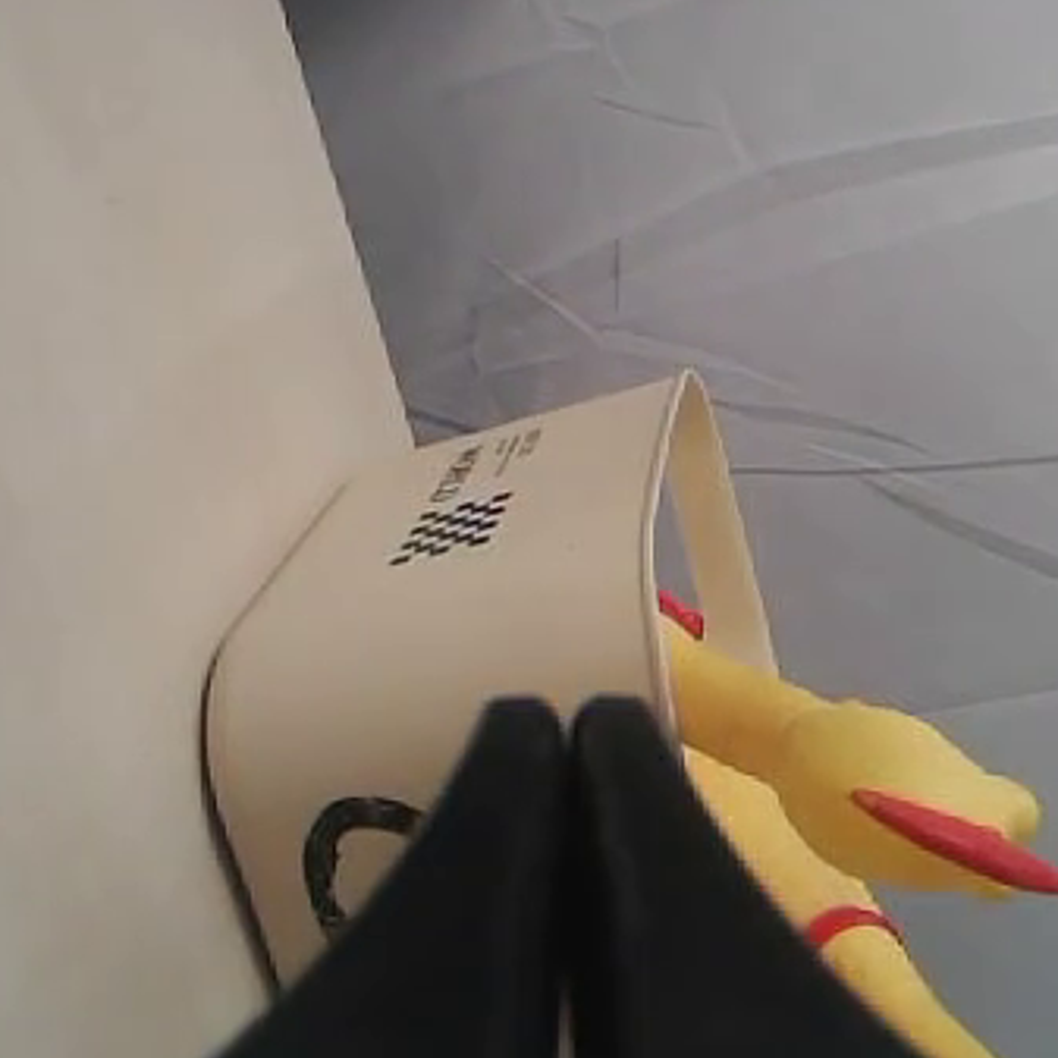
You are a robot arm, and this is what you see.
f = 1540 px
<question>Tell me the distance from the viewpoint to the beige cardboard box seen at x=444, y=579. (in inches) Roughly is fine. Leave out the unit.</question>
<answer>18</answer>
